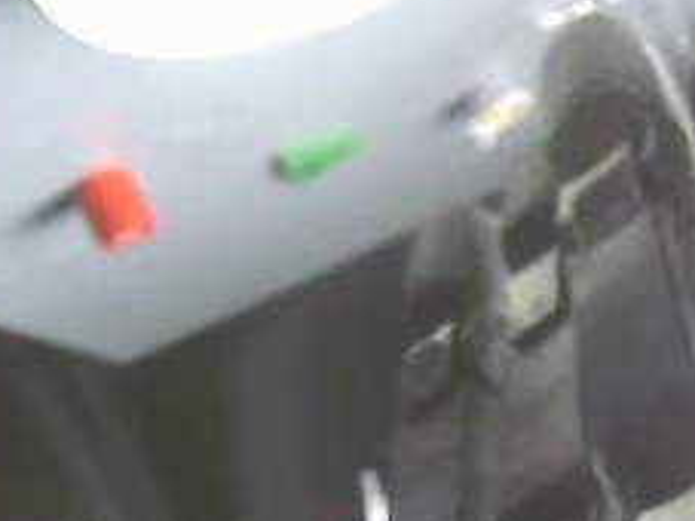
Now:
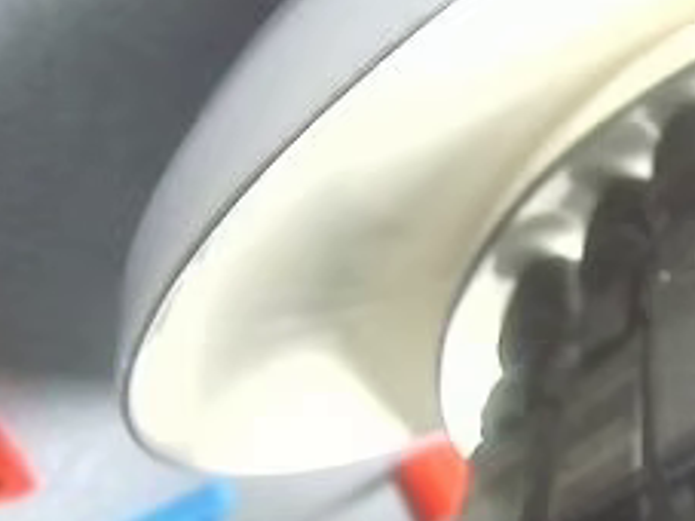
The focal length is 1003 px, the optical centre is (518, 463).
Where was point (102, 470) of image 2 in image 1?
out of view
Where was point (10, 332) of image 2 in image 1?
out of view
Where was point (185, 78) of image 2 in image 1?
out of view
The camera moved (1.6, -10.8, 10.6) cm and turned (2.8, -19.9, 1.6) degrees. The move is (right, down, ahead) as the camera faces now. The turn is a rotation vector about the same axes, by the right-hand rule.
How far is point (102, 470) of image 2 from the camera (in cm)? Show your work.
Match in image 1: out of view, so can't triangulate
Depth ≈ 24.9 cm
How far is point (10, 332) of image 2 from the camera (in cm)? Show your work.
Match in image 1: out of view, so can't triangulate
Depth ≈ 16.2 cm
